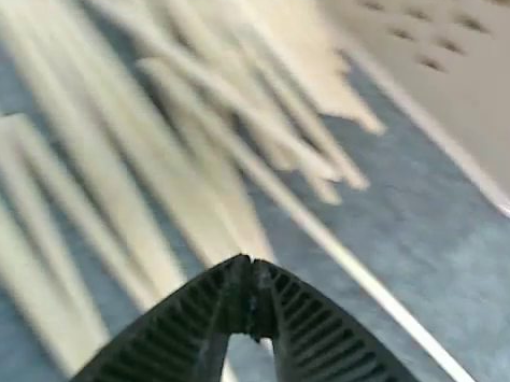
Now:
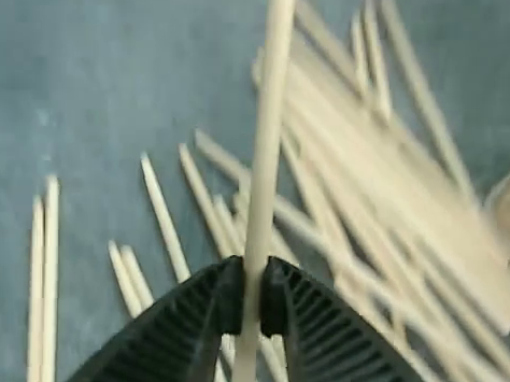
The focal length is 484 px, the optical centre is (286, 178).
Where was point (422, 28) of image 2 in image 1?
out of view
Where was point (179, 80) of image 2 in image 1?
out of view
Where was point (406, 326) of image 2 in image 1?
[227, 111]
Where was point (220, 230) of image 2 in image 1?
out of view
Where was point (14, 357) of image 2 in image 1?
out of view
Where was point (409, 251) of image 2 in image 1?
[232, 31]
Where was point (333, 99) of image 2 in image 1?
out of view
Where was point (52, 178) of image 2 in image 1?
out of view
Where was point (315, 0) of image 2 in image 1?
out of view
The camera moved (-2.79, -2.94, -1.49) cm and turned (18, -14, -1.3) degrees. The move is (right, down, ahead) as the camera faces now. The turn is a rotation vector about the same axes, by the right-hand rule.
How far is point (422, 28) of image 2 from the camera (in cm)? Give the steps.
Match in image 1: out of view, so can't triangulate
Depth by eye ≈ 29.2 cm
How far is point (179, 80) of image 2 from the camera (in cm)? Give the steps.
Match in image 1: out of view, so can't triangulate
Depth by eye ≈ 28.5 cm
